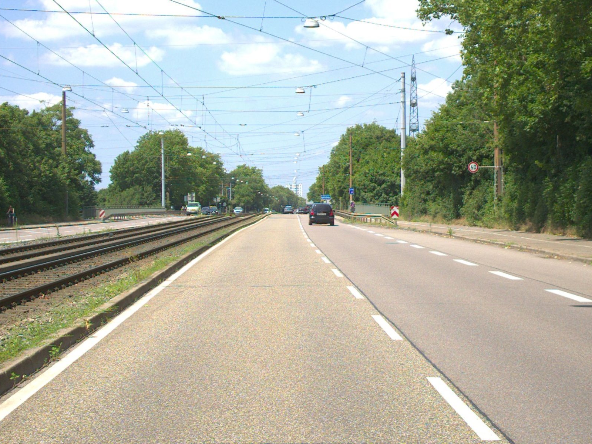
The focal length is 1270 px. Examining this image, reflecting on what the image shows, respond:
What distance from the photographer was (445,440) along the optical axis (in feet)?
26.9

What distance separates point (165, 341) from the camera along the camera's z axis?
1379 centimetres

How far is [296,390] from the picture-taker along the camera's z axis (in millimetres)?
10180

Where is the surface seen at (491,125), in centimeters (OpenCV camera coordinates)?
(1166, -572, 7570)

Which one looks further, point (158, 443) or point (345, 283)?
point (345, 283)

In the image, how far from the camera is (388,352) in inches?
507

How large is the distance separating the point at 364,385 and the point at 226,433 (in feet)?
8.07

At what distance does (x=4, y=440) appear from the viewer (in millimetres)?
8123

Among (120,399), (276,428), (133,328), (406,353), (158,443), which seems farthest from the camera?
(133,328)

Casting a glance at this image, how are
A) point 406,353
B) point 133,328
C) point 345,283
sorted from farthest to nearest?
point 345,283, point 133,328, point 406,353

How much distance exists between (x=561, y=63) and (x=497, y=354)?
3234cm

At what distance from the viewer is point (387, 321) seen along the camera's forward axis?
1611 cm

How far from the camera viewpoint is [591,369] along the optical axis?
38.6 feet

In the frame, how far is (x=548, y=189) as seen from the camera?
5869cm

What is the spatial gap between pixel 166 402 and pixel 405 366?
2863 millimetres

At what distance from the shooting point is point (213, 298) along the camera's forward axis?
1973 centimetres

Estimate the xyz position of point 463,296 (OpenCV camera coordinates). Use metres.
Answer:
(2.70, 1.20, 20.40)

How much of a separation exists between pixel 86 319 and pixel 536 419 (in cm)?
719

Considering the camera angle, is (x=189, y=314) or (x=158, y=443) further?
(x=189, y=314)

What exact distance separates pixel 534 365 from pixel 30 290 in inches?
478

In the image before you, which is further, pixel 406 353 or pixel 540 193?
pixel 540 193

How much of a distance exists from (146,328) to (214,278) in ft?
31.3

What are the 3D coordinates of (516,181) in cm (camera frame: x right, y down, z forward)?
(1117, -203, 6429)
